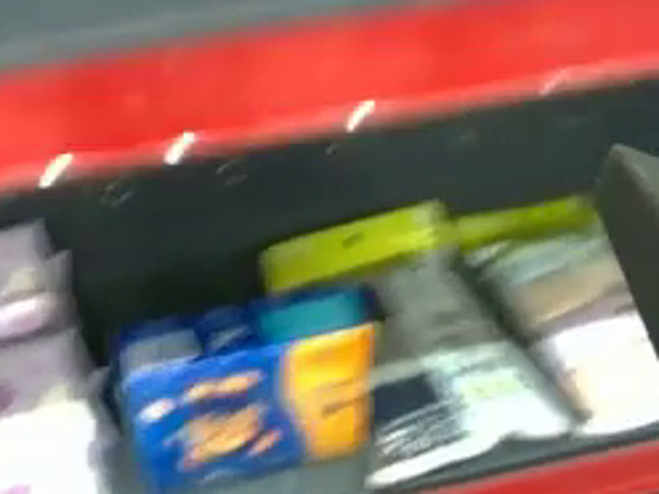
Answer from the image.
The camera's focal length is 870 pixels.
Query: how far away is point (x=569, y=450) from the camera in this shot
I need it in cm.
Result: About 67.0 cm.
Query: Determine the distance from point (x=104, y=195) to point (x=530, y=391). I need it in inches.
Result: About 14.8 in, straight-line.
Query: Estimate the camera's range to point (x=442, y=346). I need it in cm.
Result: It's 69.4 cm away.
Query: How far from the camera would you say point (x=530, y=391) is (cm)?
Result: Roughly 68.0 cm.
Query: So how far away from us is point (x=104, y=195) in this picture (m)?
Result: It's roughly 0.733 m from the lens.
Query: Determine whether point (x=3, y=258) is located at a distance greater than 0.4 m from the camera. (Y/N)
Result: Y
